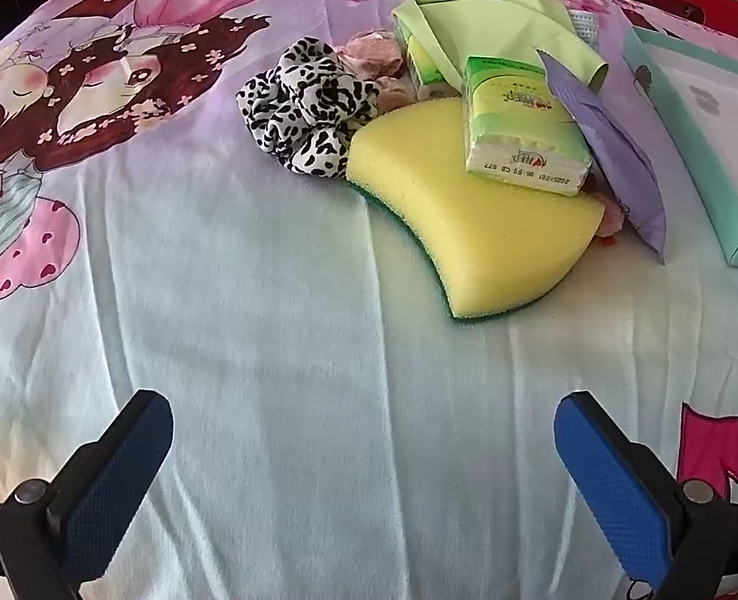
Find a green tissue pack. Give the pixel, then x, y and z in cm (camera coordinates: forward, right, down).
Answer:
[518, 122], at (15.1, 5.6, -6.4)

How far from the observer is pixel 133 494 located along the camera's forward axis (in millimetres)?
83

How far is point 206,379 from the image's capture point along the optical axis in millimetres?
153

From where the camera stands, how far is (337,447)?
0.468 ft

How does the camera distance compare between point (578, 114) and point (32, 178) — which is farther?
point (32, 178)

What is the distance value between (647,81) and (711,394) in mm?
237

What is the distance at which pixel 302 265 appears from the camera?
0.179m

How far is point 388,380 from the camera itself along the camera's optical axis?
15.5cm

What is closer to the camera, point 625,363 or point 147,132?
point 625,363

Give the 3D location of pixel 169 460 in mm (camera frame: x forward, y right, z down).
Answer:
(137, -67, 55)

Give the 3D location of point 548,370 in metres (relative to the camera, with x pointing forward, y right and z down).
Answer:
(0.157, 0.066, 0.027)

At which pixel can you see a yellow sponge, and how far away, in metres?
(466, 222), 0.155 metres

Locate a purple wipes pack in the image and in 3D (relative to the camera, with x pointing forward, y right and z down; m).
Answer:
(614,142), at (0.143, 0.092, -0.056)

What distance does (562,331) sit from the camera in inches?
6.53

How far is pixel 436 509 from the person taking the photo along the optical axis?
133 mm

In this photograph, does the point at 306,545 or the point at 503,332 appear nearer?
the point at 306,545

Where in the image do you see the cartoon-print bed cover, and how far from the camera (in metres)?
(214, 290), 0.172 metres

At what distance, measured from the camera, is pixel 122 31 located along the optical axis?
302 millimetres

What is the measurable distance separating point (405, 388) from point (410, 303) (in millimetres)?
34

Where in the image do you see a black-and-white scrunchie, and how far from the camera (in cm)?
[304,104], 17.4 cm

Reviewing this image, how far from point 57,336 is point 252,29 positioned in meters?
0.261

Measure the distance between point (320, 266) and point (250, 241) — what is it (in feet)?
0.108

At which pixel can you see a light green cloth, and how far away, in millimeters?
(496, 12), 191 millimeters
